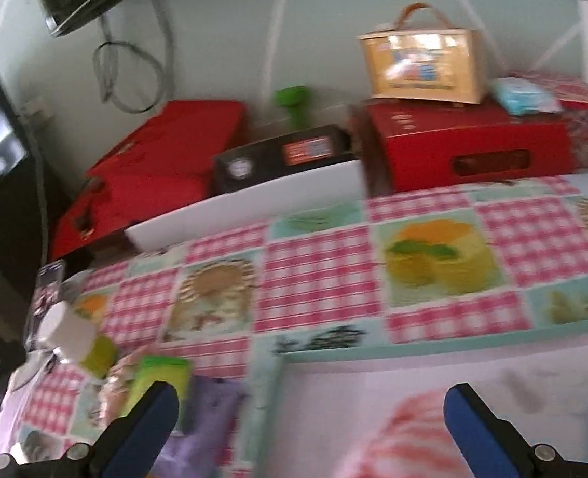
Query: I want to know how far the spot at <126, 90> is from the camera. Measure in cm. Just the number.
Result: 64.1
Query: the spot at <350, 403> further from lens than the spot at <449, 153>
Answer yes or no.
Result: No
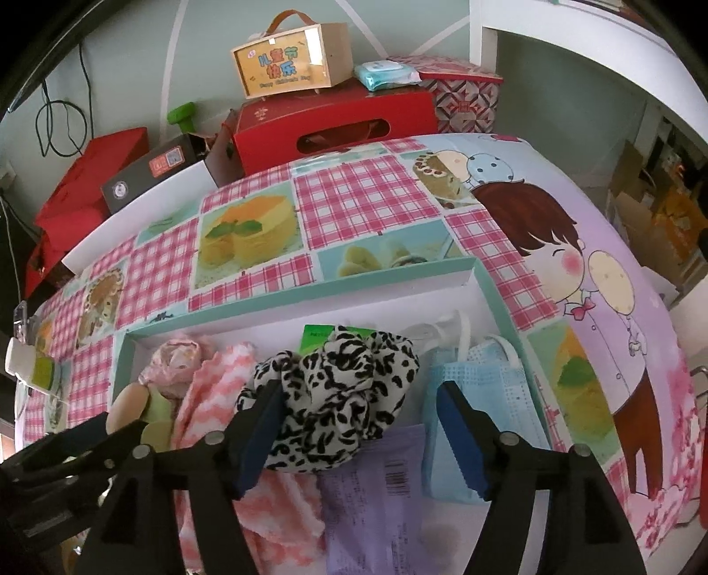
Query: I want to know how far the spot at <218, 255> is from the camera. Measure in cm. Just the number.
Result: 23.7
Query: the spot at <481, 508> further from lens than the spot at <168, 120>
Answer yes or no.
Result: No
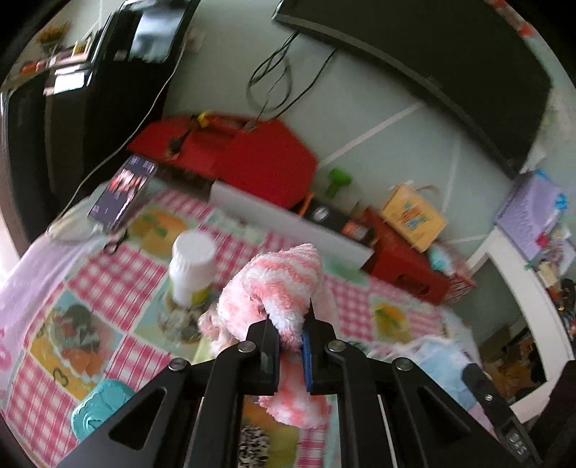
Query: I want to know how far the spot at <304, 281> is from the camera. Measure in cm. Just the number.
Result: 12.0
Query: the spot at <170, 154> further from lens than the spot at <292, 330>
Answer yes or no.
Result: Yes
